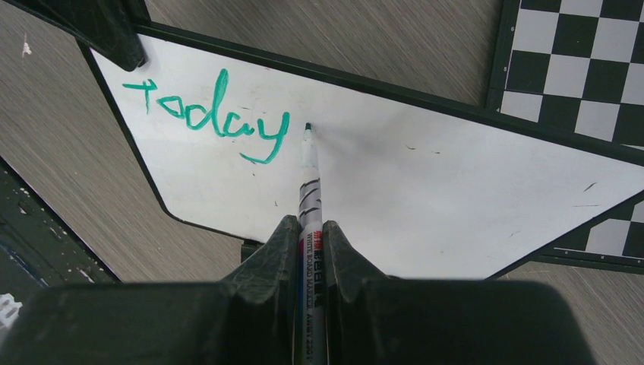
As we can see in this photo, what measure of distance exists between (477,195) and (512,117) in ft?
0.17

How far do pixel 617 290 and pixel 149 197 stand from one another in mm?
503

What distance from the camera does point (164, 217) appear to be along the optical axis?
0.34 m

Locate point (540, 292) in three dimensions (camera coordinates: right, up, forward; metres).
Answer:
(0.024, -0.011, 0.034)

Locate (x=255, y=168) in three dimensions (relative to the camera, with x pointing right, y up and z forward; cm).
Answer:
(-4.2, 1.2, 22.2)

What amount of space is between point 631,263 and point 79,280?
1.872ft

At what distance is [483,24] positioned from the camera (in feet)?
1.03

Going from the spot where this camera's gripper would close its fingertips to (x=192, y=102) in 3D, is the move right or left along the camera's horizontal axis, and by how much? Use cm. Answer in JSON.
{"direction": "left", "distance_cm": 6.8}

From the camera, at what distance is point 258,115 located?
0.594 feet

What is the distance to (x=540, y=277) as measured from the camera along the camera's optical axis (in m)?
0.34

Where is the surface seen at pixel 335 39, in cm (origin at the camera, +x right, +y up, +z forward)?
(1.7, 14.3, 31.8)

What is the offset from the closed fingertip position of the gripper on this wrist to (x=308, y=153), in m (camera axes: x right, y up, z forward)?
(-0.001, 0.034, 0.006)

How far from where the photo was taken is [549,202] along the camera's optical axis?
175 mm

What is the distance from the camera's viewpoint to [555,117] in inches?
11.93

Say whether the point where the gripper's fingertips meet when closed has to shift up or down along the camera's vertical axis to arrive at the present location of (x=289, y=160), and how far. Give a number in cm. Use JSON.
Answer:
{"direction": "up", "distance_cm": 3.4}

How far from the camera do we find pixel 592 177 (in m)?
0.16

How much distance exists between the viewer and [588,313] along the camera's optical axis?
1.144ft

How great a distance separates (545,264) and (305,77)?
0.34 meters

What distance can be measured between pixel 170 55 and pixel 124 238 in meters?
0.26

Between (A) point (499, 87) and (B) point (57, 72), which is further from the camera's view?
(B) point (57, 72)

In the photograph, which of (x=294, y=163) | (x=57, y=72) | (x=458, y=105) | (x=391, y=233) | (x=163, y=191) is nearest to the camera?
(x=458, y=105)

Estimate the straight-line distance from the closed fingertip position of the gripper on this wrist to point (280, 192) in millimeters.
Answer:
93

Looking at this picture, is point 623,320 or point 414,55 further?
point 623,320

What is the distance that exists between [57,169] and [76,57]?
0.12 m

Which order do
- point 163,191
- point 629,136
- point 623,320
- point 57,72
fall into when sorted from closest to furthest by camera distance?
point 163,191 → point 629,136 → point 57,72 → point 623,320

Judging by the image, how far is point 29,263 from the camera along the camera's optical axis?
0.35m

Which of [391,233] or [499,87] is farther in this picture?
[499,87]
